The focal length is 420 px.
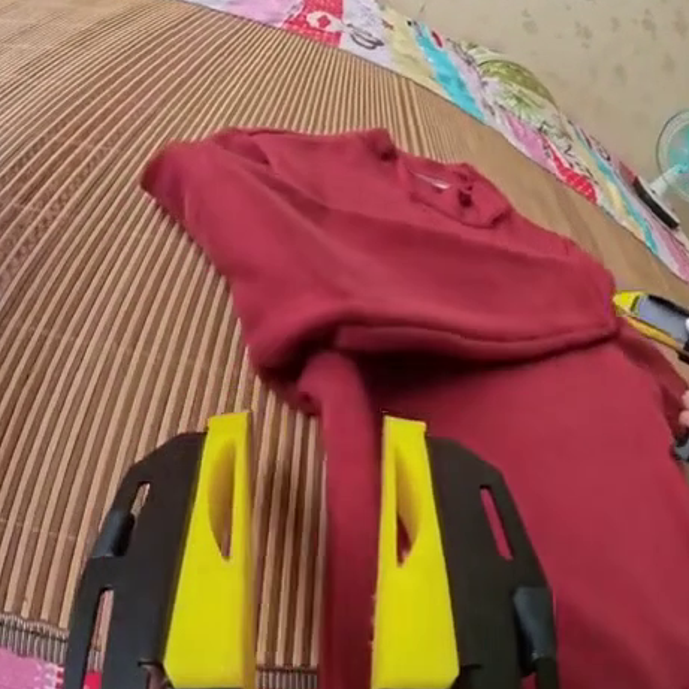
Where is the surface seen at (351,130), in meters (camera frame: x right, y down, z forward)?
(0.011, -0.271, 0.508)

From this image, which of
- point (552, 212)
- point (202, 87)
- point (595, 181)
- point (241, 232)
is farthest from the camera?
point (595, 181)

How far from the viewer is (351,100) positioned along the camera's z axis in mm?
576

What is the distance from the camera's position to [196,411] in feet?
0.714

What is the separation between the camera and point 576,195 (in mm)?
897

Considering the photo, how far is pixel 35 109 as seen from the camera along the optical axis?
0.317 m

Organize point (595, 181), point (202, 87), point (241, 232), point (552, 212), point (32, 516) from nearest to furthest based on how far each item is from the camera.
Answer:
1. point (32, 516)
2. point (241, 232)
3. point (202, 87)
4. point (552, 212)
5. point (595, 181)

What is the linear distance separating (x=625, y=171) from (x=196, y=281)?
2.106m

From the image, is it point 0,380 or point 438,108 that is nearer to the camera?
point 0,380

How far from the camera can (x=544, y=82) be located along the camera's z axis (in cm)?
148.6

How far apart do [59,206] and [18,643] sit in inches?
11.09

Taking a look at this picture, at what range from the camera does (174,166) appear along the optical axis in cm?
29.1

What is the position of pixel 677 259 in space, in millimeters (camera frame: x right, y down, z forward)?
(1137, -345, 1198)

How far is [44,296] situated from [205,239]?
0.111 metres

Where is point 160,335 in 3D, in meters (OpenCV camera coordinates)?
(-0.108, -0.008, 0.237)

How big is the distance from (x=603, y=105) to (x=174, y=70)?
1.833m

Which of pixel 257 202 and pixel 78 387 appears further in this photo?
pixel 257 202

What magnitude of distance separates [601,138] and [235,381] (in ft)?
6.880

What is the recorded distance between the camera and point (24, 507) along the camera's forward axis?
15.2cm

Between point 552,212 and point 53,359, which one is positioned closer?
point 53,359

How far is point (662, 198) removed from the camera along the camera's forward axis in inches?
61.03

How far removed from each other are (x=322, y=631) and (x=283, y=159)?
37.8 centimetres

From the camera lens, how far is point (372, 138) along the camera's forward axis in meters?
0.466
